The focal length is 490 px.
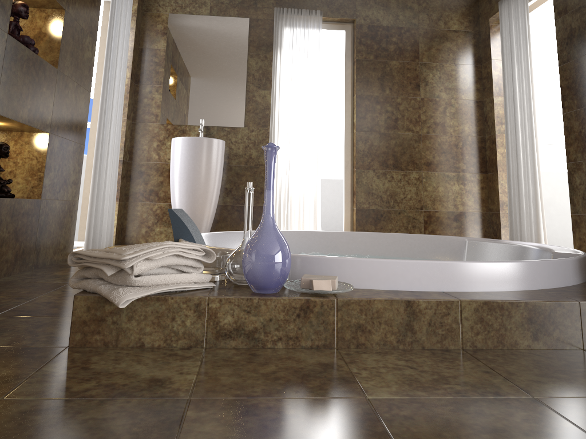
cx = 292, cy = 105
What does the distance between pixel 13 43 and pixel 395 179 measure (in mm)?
3391

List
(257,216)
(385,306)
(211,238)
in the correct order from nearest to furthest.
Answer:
(385,306), (211,238), (257,216)

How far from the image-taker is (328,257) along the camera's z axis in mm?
1495

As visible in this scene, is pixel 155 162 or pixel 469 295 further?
pixel 155 162

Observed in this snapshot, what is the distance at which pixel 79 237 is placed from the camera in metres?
4.04

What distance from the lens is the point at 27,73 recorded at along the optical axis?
7.87 ft

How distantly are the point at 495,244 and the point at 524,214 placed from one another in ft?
5.21

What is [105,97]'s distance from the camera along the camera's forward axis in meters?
3.49

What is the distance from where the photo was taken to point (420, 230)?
4542mm

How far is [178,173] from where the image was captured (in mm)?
4063

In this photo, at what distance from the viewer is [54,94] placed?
273cm

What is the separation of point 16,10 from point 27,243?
1.17 metres

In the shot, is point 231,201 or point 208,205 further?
point 231,201

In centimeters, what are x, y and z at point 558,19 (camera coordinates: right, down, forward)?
(198, -64, 369)

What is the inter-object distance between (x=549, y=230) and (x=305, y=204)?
212 cm

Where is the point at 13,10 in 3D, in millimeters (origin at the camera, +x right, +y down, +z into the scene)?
(-1403, -479, 2482)

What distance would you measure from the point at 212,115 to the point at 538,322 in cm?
357

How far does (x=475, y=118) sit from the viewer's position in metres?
4.80

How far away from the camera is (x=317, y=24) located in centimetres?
482

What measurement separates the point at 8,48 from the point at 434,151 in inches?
145

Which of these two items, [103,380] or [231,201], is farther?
[231,201]

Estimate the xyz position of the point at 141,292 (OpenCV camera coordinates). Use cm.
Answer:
(-38, 46, 122)

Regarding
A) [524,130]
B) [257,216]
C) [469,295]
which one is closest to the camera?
[469,295]
